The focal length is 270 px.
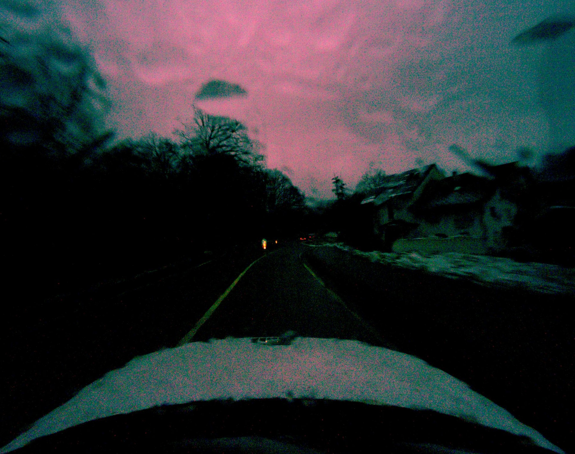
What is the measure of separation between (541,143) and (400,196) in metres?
32.4

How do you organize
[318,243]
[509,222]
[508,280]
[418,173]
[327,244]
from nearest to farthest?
[508,280], [509,222], [418,173], [327,244], [318,243]

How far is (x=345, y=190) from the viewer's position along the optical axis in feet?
198

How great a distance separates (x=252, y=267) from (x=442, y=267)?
8389mm

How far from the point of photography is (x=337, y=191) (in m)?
60.4

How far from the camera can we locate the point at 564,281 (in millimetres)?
6759

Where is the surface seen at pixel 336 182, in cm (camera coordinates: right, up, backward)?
(1079, 947, -5940)

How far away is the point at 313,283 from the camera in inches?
336

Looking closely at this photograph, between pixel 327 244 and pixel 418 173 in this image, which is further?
pixel 327 244

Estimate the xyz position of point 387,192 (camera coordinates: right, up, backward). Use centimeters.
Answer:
(1423, 477, -3895)

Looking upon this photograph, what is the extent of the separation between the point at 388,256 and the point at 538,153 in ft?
36.2

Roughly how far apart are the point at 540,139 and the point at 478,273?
513 cm

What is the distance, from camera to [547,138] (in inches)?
205

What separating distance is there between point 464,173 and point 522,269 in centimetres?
3193

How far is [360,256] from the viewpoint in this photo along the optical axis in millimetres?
16843

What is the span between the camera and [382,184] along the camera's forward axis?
4209cm

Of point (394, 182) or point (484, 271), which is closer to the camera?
point (484, 271)

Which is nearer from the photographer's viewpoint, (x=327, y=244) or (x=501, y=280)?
(x=501, y=280)

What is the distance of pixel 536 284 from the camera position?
694 centimetres

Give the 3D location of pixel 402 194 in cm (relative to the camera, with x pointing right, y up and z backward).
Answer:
(1491, 403, -3561)

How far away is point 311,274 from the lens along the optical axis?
11.2 meters

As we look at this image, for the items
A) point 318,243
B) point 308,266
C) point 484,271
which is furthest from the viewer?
point 318,243

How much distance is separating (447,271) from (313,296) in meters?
5.82
